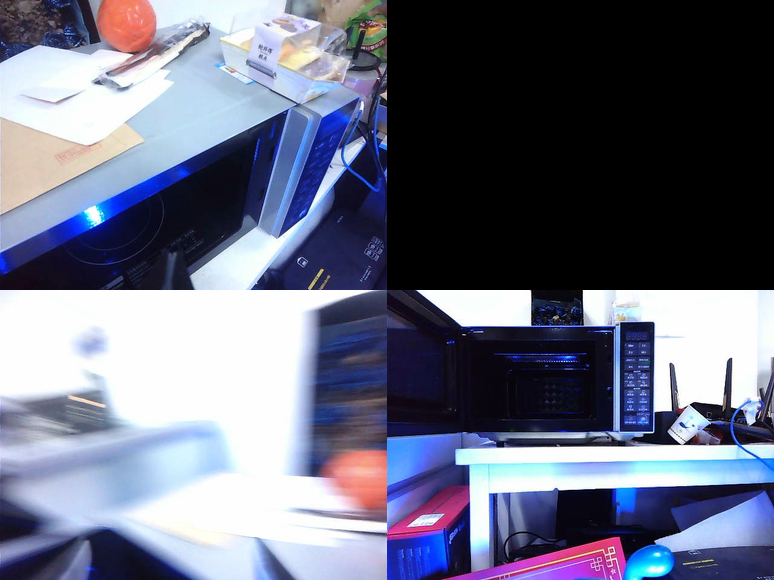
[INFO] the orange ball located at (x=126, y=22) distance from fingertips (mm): 312
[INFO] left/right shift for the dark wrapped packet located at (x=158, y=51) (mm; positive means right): -47
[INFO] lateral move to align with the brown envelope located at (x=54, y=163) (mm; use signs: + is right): -105
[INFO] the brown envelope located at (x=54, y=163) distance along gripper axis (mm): 118
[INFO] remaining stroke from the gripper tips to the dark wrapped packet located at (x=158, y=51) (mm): 310
